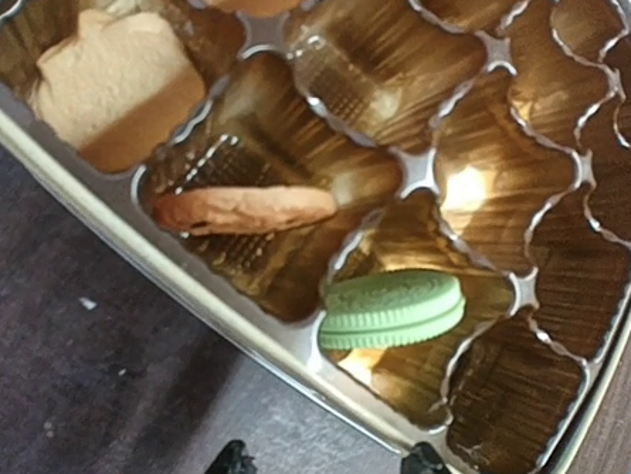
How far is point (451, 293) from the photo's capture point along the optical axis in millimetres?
107

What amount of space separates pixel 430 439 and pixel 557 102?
0.389 ft

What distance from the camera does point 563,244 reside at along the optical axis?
14.5 cm

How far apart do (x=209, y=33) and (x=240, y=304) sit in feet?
0.19

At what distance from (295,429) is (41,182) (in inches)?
4.16

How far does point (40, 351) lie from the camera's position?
0.381 feet

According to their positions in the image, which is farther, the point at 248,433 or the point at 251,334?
the point at 248,433

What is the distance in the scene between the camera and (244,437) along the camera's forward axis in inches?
5.38

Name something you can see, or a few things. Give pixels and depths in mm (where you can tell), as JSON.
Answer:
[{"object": "tin", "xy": [73, 209]}, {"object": "green sandwich cookie", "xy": [390, 308], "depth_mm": 102}]

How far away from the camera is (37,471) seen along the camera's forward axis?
0.368 ft

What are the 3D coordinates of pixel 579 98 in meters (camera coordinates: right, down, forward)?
(0.092, -0.047, 0.144)

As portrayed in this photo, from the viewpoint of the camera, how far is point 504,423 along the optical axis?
12.3 cm

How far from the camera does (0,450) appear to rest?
10.9 centimetres

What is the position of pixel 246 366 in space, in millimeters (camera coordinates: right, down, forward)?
(-21, 39, 138)

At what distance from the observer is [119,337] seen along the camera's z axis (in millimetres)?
125

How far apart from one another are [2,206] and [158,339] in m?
0.06

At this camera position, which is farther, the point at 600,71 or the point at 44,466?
the point at 600,71

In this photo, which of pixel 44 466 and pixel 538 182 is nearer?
pixel 44 466
